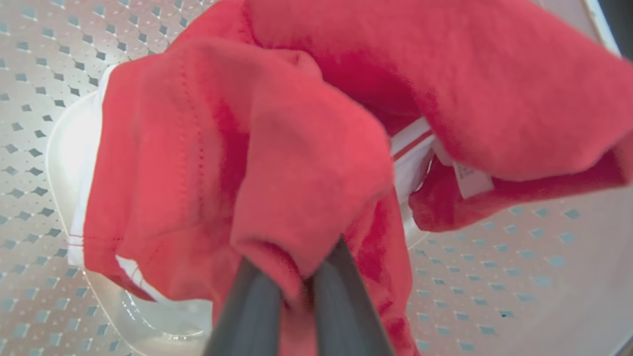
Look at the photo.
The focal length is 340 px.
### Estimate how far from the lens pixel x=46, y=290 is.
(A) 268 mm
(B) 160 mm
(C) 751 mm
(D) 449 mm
(B) 160 mm

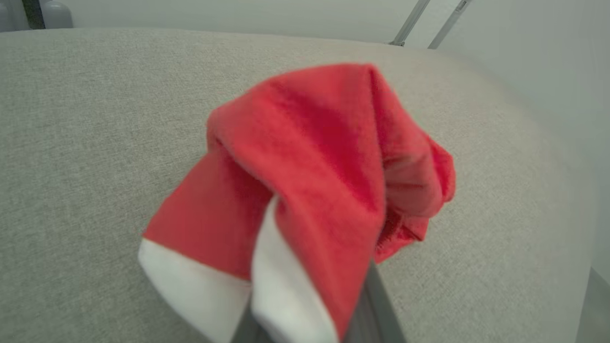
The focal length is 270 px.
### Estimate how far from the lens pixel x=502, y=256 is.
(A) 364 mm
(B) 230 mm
(B) 230 mm

